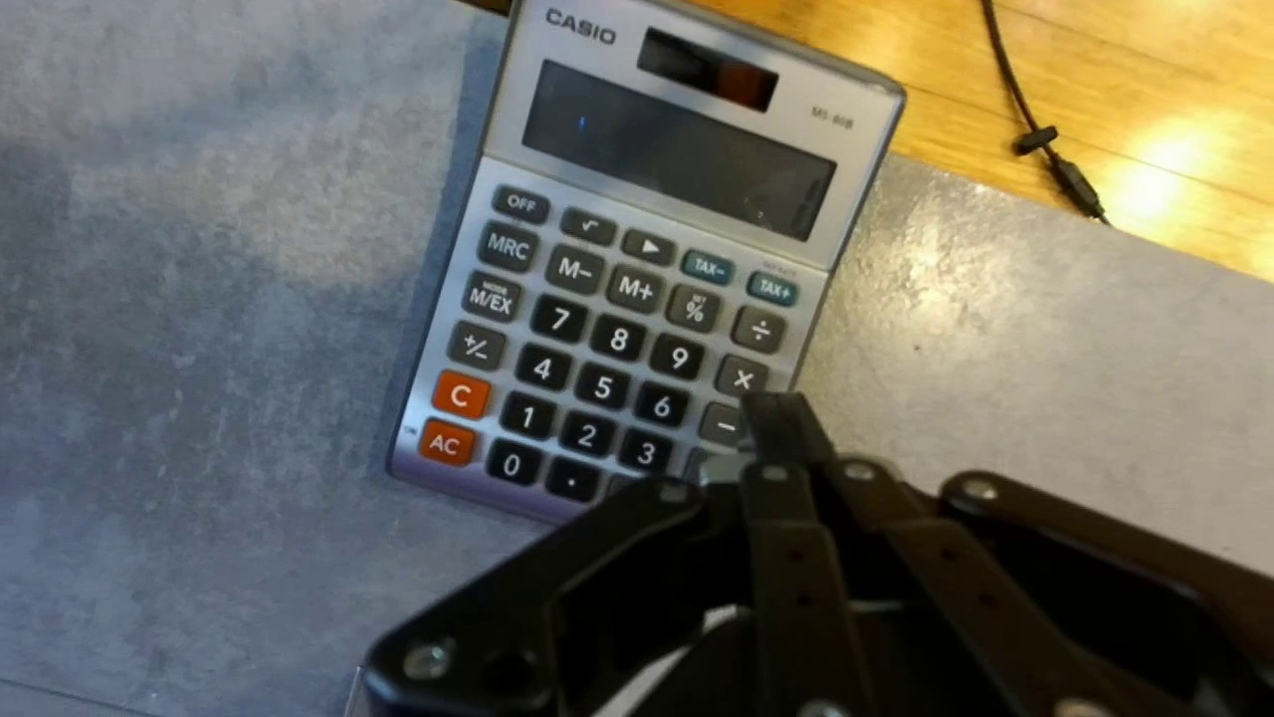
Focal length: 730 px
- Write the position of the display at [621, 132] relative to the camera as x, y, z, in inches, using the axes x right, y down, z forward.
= (-0.2, -2.4, 7.7)
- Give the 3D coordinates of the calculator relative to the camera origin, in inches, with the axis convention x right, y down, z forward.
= (0.5, -2.4, 7.7)
